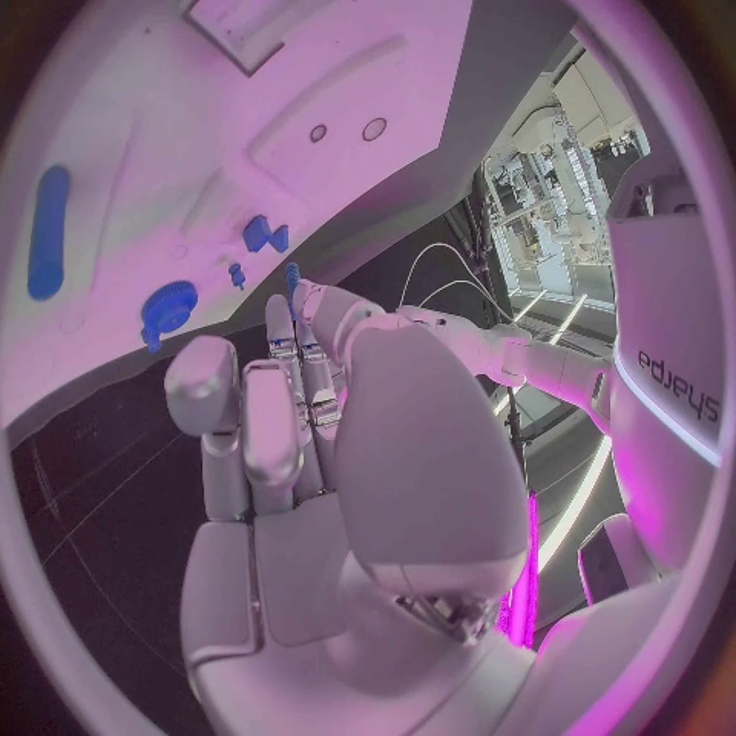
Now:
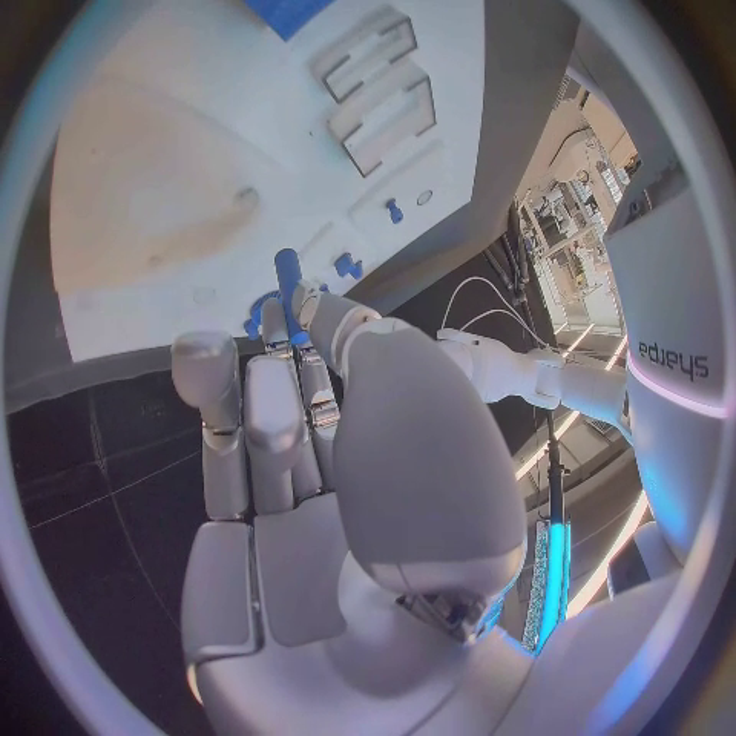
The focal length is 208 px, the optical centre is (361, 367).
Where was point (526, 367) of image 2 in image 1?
[493, 345]
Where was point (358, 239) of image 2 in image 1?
[275, 195]
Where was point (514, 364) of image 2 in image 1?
[481, 342]
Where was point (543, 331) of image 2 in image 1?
[501, 298]
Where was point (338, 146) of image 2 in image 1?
[202, 31]
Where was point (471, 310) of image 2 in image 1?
[432, 281]
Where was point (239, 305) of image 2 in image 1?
[125, 312]
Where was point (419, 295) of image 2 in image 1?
[370, 262]
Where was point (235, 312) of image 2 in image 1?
[123, 320]
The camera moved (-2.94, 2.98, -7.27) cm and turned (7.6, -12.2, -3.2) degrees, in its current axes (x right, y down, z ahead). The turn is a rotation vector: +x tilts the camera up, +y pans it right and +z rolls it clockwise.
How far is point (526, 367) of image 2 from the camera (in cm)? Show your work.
Match in image 1: (493, 345)
Lens distortion: too large to triangulate
Depth by eye ≈ 37.2 cm
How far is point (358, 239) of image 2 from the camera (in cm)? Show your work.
Match in image 1: (275, 195)
Lens distortion: too large to triangulate
Depth by eye ≈ 23.8 cm
